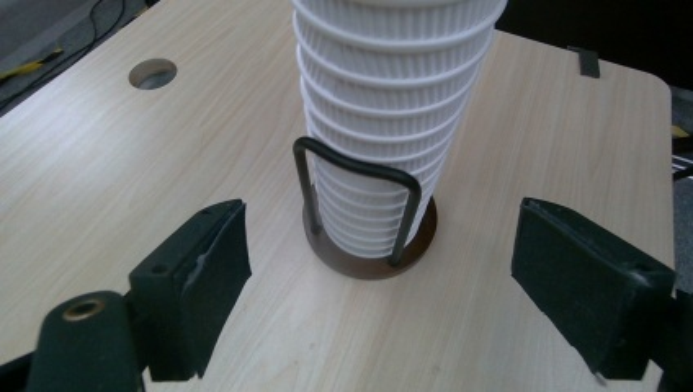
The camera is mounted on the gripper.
Q: Could you estimate how far point column 464, row 221 is from the camera? Answer in a sentence.
A: The distance between the lens and point column 464, row 221 is 297 mm.
Q: In terms of depth, which comes first from the camera: point column 97, row 200 or point column 41, row 67? Answer in a sentence.
A: Of point column 97, row 200 and point column 41, row 67, the camera is closer to point column 97, row 200.
Q: What distance separates point column 634, row 273 from point column 342, row 208? Answer in a sentence.
A: The straight-line distance between point column 634, row 273 and point column 342, row 208 is 160 mm.
Q: Looking at this photo, what's the depth of point column 634, row 273? Answer in a sentence.
A: Measured from the camera, point column 634, row 273 is 63 mm away.
